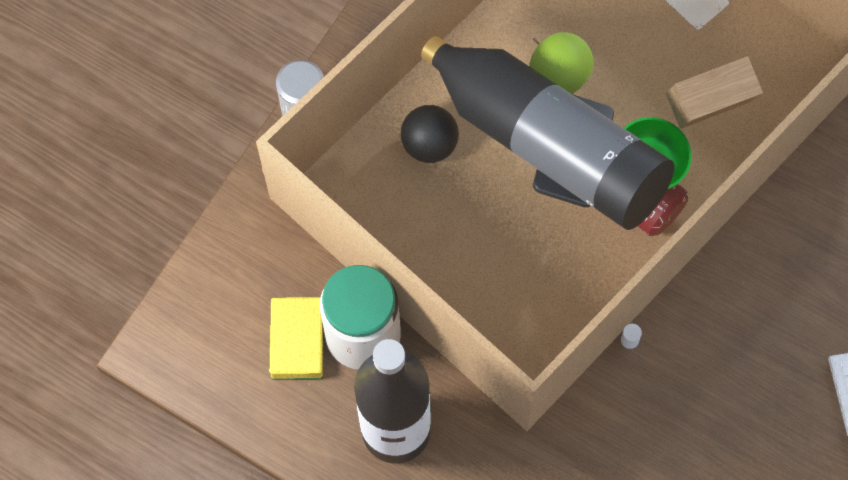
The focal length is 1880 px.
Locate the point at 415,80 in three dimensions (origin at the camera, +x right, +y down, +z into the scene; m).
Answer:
(-0.010, -0.187, 2.209)

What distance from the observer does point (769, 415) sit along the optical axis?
6.807ft

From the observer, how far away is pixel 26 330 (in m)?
2.85

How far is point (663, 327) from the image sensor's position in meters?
2.11

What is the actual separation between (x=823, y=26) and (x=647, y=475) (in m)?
0.57

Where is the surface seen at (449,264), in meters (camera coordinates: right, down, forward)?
(0.029, 0.028, 2.133)

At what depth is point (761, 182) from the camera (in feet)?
7.06

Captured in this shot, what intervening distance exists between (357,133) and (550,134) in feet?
0.93

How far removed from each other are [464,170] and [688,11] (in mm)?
334

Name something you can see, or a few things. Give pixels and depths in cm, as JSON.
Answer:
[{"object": "cap", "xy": [631, 336], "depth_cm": 207.5}, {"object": "sponge", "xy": [296, 339], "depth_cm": 207.7}]

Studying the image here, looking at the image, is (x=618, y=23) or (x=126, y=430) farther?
(x=126, y=430)

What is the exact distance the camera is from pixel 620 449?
2.06m

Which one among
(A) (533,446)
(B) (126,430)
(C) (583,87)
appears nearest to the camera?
(A) (533,446)

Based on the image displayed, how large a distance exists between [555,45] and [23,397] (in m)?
1.14

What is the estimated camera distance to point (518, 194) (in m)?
2.16

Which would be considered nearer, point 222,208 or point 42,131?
point 222,208

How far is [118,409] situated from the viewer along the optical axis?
2.80 meters

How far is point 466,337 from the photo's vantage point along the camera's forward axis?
6.410 ft
